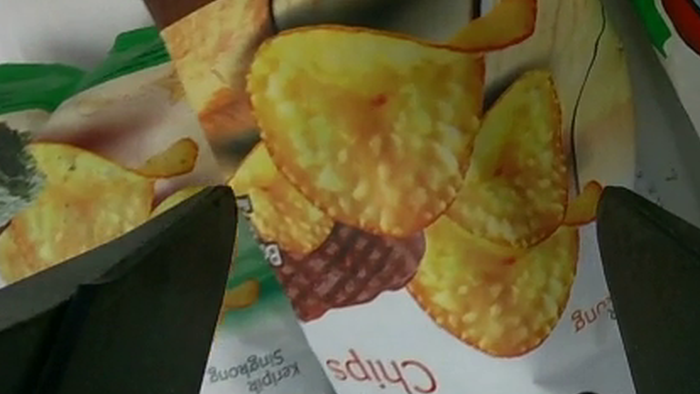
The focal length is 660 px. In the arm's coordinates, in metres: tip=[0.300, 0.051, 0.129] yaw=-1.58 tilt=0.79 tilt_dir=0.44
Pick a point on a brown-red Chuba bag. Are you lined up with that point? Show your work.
Brown-red Chuba bag: pixel (432, 195)
Where the gripper would land if lowered straight down: (450, 176)
Offset right in the picture ≈ -0.005 m
Offset up in the picture ≈ -0.006 m
Picture right, in the arm's axes = (cos(yaw), sin(yaw)) = (cos(-1.58), sin(-1.58)) = (-0.009, -1.000)
Picture up, in the arm's axes = (-sin(yaw), cos(yaw)) = (1.000, -0.009)
Move = offset right × picture right + offset up × picture up = -0.005 × (-0.009, -1.000) + (-0.006) × (1.000, -0.009) = (-0.006, 0.005) m
Target = tip + move = (0.300, 0.051) + (-0.006, 0.005) = (0.294, 0.056) m
Length of the move = √((-0.006)² + 0.005²) = 0.008 m
Lined up (within 0.02 m)? 0.008 < 0.02, so yes
